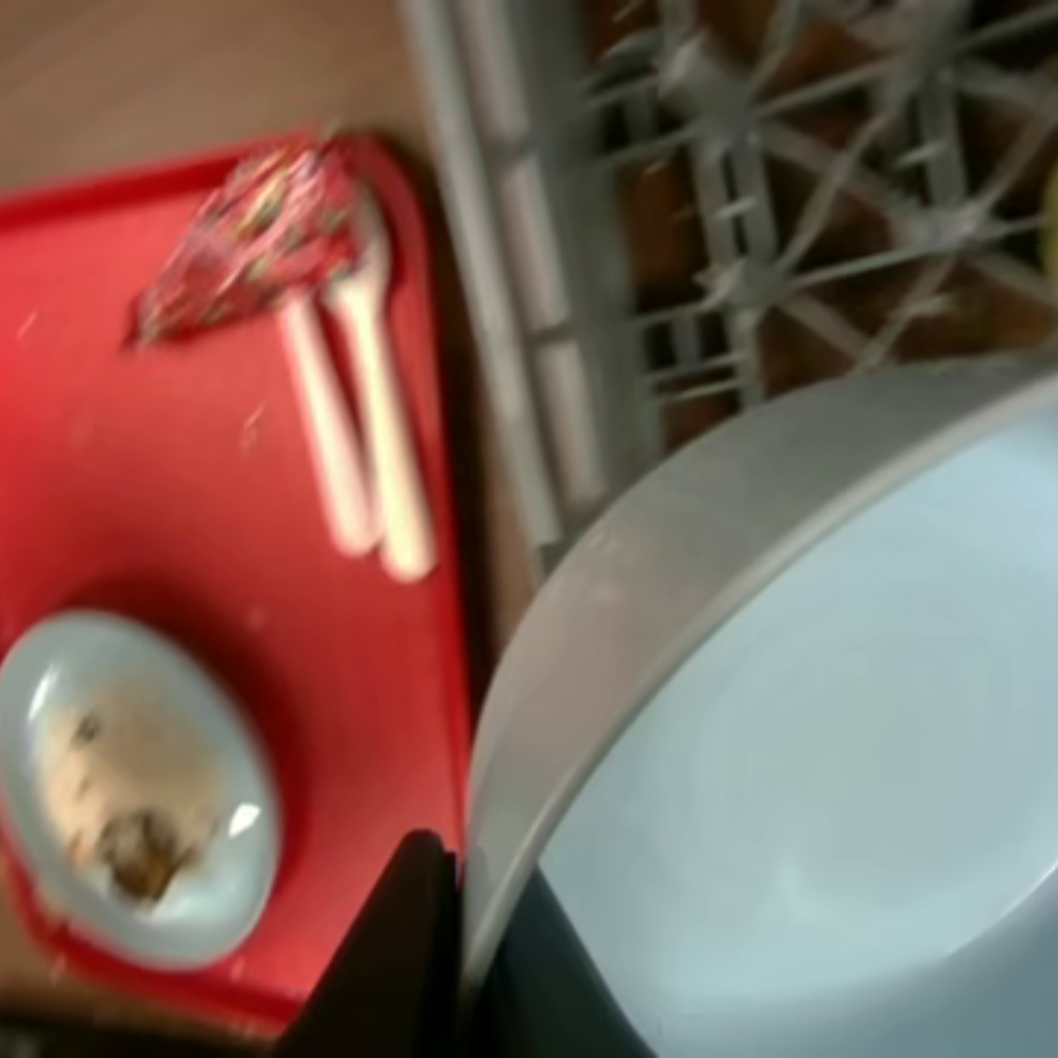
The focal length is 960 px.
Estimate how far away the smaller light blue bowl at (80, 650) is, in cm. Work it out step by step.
Physical size ≈ 18.8 cm
Edges: (57, 614), (210, 961)
Size in the image = √((210 - 57)² + (961 - 614)²) = 379 px
Depth = focal length × physical size / size in the image = 960 × 18.8 / 379 = 47.6 cm
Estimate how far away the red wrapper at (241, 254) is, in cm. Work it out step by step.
Physical size ≈ 5.1 cm
Edges: (214, 195), (267, 309)
Size in the image = √((267 - 214)² + (309 - 195)²) = 126 px
Depth = focal length × physical size / size in the image = 960 × 5.1 / 126 = 38.9 cm
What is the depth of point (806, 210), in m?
0.29
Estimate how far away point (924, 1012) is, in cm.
13.8
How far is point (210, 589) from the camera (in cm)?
43.8
